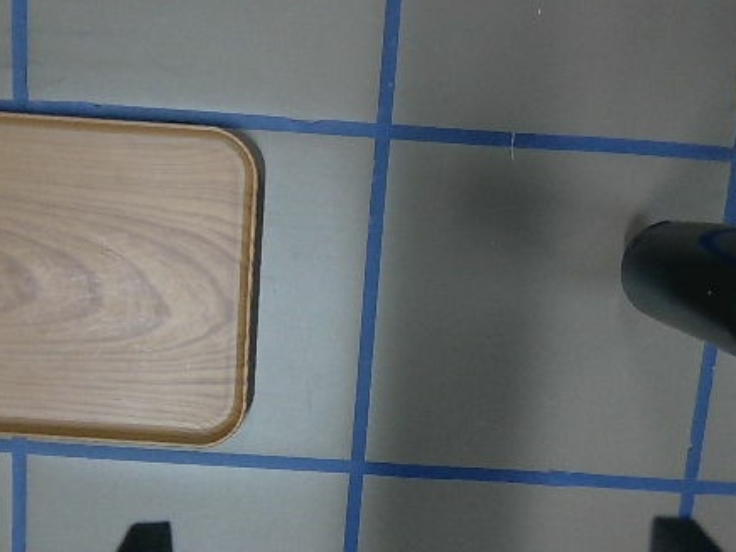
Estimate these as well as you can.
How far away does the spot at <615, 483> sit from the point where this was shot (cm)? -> I'd say 57.3 centimeters.
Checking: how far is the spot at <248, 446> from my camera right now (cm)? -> About 55.9 centimeters.
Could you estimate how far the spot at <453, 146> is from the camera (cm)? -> Somewhere near 52.4 centimeters.
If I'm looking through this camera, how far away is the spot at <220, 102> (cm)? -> Roughly 51.4 centimeters.
